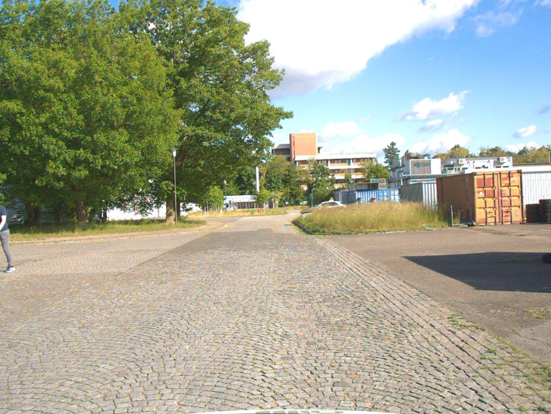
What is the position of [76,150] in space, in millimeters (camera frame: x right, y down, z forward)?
(-10580, -2829, 29469)

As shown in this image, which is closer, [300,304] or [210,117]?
[300,304]

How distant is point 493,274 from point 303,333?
224 inches

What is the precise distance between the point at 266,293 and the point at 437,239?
12.1 metres

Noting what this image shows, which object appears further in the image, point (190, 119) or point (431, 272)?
point (190, 119)

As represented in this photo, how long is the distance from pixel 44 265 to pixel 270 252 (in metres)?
6.85

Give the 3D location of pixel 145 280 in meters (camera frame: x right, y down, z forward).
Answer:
(-2.80, 1.49, 11.91)

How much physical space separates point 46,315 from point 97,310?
0.72m

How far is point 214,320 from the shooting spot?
7.45 meters

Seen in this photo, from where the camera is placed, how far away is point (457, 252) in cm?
1551

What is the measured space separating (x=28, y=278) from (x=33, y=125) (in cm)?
1616

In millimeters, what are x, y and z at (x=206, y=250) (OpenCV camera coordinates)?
(-2481, 1470, 19840)

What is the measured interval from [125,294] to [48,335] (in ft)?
10.3

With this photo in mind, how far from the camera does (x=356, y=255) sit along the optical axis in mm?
16494

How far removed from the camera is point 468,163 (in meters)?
66.8

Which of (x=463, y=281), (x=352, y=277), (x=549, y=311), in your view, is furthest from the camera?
(x=352, y=277)

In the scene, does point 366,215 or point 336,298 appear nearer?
point 336,298

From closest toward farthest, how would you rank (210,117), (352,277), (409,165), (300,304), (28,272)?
(300,304), (352,277), (28,272), (210,117), (409,165)

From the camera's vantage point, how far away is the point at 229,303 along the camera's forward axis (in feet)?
29.0

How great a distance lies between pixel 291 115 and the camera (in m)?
41.0

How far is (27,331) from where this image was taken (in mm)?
7183

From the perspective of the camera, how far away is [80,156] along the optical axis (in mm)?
28022

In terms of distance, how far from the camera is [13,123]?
29897 millimetres
